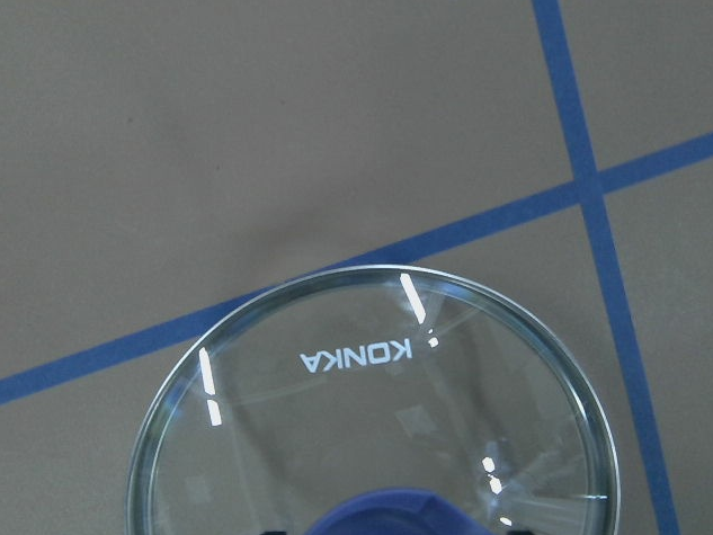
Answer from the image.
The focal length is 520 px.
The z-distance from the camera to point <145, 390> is 8.7 in.
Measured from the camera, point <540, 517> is 8.4 in away.
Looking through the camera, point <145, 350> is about 8.6 in away.
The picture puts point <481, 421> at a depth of 8.6 in.
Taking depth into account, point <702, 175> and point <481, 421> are 5.5 in apart.
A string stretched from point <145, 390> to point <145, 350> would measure 0.7 in.
